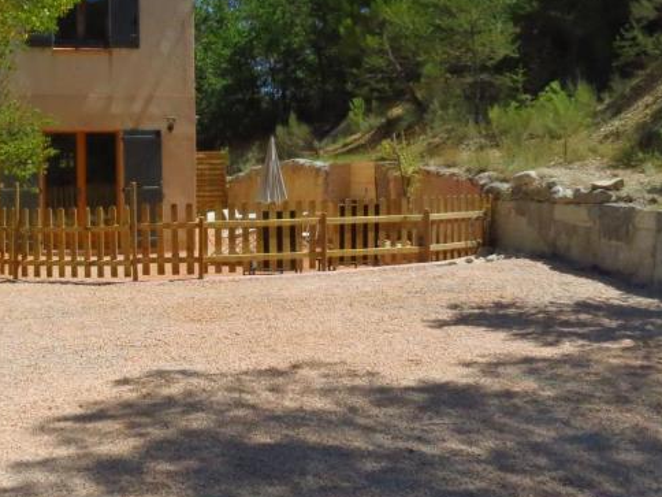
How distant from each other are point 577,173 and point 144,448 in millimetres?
9276

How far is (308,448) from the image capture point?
14.8 ft

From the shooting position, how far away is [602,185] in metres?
11.1

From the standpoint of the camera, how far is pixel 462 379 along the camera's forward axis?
5.99 metres

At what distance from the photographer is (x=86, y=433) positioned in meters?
4.73

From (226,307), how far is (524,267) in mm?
3759

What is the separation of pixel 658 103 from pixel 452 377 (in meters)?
11.7

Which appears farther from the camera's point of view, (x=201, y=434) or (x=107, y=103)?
(x=107, y=103)

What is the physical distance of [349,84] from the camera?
97.9ft

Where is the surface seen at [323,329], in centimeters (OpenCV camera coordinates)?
(-7, 63, 765)

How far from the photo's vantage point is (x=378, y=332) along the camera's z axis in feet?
24.8

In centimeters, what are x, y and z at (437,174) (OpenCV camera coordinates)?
(164, -117, 1524)

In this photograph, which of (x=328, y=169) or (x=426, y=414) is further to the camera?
(x=328, y=169)

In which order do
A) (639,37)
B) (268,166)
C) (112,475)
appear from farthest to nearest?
(639,37) → (268,166) → (112,475)

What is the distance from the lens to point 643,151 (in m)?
13.9

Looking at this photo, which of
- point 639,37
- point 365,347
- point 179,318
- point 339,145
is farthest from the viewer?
point 339,145

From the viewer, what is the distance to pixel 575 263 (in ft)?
36.0

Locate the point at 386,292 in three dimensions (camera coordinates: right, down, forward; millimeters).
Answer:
(525, 420, 9486)

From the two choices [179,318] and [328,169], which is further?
[328,169]

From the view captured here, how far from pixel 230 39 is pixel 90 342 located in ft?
96.2

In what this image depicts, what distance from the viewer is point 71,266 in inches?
421

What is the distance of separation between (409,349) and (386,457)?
2500 mm

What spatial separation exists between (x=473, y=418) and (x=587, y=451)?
0.67 m
